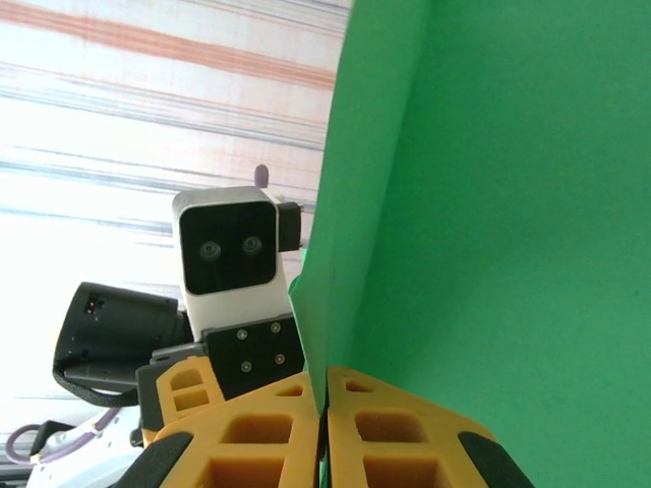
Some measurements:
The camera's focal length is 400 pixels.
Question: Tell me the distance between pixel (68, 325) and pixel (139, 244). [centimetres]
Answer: Around 50.8 centimetres, point to point.

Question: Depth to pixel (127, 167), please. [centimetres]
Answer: Close to 65.0 centimetres.

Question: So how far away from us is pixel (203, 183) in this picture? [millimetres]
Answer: Close to 680 millimetres.

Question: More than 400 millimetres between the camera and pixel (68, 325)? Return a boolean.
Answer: false

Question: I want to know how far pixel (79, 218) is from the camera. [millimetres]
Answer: It's 655 millimetres away.

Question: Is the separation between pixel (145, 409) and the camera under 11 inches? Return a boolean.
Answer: true

